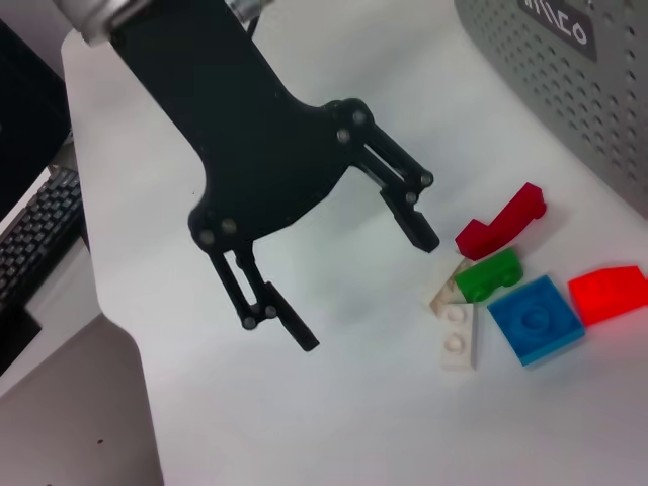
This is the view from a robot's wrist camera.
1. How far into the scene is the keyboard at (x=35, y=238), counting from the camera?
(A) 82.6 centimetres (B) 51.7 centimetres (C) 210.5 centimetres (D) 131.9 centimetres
A
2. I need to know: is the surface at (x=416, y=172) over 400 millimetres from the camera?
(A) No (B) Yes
A
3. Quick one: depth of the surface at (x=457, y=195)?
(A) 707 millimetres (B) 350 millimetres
B
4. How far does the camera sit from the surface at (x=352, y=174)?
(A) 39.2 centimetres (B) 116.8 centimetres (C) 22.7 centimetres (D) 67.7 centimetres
A
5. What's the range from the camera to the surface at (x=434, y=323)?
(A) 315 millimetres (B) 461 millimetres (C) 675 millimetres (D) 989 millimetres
A
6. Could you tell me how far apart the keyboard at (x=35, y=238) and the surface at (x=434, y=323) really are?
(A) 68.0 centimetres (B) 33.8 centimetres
A
